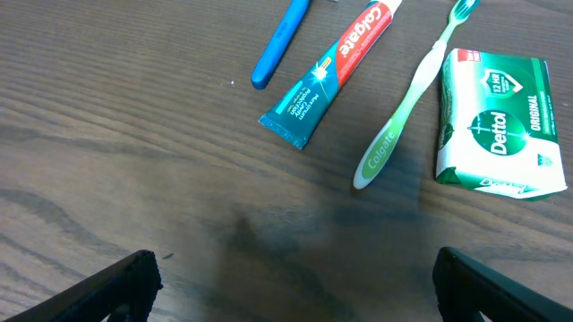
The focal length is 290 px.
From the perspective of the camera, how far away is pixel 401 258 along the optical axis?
0.519ft

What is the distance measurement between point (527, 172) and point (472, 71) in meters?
0.066

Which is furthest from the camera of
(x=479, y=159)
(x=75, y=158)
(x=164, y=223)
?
(x=75, y=158)

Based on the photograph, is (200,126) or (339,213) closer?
(339,213)

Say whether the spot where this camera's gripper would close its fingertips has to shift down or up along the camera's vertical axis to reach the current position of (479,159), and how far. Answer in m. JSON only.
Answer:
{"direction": "up", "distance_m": 0.035}

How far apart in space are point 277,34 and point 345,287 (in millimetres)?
176

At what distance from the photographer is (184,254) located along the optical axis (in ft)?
0.542

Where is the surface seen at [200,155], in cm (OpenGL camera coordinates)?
(-5.7, 0.4, -19.0)

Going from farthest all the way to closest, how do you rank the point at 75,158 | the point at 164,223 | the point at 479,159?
the point at 75,158
the point at 164,223
the point at 479,159

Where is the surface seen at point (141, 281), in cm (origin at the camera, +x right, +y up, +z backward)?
(-4.4, -3.6, -8.6)

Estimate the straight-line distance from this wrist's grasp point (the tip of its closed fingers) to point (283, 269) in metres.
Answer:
0.069

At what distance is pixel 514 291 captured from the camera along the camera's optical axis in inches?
2.53

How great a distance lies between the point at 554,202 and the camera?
0.166 metres

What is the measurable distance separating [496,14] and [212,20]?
22.6cm

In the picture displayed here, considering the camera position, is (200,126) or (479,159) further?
(200,126)

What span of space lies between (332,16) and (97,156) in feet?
0.666

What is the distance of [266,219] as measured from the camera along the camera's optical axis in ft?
0.560

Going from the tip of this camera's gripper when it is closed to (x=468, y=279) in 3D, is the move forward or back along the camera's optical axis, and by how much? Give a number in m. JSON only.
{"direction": "back", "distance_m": 0.019}

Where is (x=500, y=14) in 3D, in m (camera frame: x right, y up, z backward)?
(0.166, 0.115, -0.225)

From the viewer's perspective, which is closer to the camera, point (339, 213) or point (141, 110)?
point (339, 213)

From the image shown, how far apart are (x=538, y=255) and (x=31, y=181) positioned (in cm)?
30.7

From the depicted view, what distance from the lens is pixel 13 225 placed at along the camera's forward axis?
17.7 centimetres

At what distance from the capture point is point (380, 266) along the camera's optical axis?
0.157m

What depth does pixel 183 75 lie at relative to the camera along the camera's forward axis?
0.710 ft

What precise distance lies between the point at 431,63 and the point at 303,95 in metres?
0.094

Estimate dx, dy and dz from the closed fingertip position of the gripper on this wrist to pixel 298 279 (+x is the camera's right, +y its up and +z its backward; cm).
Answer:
(0.7, -3.0, -6.2)

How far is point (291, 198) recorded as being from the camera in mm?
175
